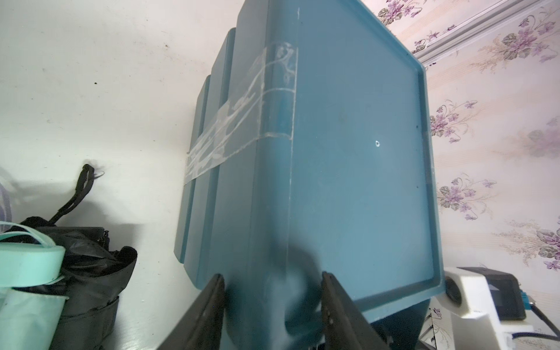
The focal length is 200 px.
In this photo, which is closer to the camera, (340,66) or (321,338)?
(321,338)

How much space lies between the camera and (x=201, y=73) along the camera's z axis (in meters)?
0.32

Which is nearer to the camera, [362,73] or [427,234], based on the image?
[362,73]

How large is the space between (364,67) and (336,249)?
0.13 m

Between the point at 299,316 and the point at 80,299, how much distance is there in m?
0.20

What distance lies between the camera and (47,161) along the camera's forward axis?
20.8 centimetres

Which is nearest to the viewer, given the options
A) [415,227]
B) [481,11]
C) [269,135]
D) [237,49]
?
[269,135]

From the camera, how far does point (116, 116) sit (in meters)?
0.25

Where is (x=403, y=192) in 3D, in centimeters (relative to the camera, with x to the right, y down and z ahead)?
(10.3, 1.4, 15.9)

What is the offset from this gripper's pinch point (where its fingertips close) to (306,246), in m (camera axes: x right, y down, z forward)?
(0.016, -0.015, 0.007)

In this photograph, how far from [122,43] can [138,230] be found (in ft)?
0.76

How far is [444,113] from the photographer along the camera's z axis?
0.61 meters

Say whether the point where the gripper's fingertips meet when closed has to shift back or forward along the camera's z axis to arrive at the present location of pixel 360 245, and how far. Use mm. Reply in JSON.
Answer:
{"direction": "forward", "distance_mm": 27}

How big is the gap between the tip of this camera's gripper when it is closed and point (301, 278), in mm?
12

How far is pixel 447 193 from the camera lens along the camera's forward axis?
1.984 feet

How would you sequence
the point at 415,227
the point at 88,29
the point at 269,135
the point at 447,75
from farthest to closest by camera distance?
the point at 447,75 > the point at 88,29 > the point at 415,227 > the point at 269,135

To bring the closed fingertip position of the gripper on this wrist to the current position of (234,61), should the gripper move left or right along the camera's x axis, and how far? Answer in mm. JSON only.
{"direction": "left", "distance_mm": 29}

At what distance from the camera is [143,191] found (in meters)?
0.25

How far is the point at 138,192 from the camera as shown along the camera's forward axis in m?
0.25

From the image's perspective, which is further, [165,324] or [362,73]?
[165,324]

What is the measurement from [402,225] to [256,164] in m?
0.13

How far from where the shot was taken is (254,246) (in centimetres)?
8.0

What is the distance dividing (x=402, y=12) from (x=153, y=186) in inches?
26.96

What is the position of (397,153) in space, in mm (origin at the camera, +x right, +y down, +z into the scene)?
(100, -15, 162)

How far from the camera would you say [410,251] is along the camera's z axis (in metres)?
0.15

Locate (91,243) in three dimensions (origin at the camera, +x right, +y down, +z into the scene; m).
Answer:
(-0.172, 0.062, 0.182)

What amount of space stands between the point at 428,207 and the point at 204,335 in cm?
19.8
